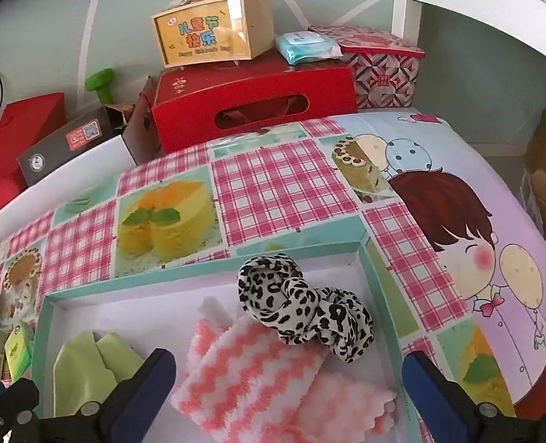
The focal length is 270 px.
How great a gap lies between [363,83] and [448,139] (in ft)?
0.798

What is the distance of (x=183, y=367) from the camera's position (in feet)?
0.547

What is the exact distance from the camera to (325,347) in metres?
0.151

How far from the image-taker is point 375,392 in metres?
0.126

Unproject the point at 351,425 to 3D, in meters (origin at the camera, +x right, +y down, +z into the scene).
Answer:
(0.045, 0.115, 0.119)

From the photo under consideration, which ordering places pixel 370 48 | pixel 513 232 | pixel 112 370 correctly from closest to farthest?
pixel 112 370 → pixel 513 232 → pixel 370 48

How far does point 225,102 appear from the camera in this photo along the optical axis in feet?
1.287

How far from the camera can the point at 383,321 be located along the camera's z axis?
15.6 cm

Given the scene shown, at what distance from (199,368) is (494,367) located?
0.692 ft

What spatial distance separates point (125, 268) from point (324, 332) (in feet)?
0.641

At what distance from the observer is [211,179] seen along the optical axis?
0.290 metres

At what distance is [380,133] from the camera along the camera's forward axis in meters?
0.318

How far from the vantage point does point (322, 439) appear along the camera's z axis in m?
0.118

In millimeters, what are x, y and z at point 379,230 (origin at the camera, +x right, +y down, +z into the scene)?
(93, 6, 227)

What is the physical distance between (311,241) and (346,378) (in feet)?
0.382

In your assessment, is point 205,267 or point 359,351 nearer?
point 359,351

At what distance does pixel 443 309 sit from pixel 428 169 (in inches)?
6.42

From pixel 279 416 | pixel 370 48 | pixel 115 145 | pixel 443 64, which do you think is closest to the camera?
pixel 279 416

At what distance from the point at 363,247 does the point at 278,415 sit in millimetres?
125

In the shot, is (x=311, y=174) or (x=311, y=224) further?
(x=311, y=174)

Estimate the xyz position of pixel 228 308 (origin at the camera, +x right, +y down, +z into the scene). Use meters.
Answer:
(-0.034, 0.064, 0.194)

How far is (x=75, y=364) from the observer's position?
12.8 centimetres
